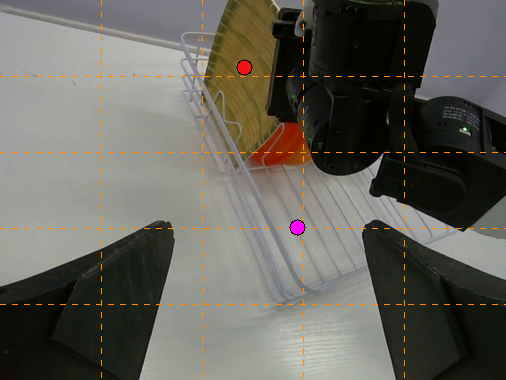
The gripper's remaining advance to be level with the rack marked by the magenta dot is 7.6 in.
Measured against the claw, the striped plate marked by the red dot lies left.
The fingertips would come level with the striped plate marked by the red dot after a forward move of 12.3 in.
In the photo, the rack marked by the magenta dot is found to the right of the gripper.
